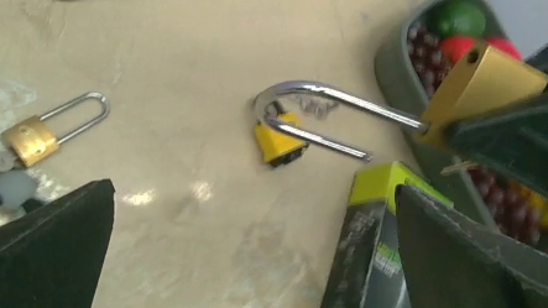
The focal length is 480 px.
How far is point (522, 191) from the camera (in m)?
0.598
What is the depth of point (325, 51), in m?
0.550
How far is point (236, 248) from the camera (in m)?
0.414
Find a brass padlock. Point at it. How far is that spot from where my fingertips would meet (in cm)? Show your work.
Where the fingertips would meet: pixel (252, 195), depth ≈ 14.8 cm
Brass padlock: pixel (486, 81), depth ≈ 22.9 cm
Forward = object depth - fingertip depth = 22.9 - 14.8 = 8.1 cm
Right of the fingertips ≈ 10.7 cm
Down from the fingertips ≈ -4.1 cm
Straight-line distance = √(forward² + right² + down²) = √(8.1² + 10.7² + (-4.1)²) = 14.0 cm
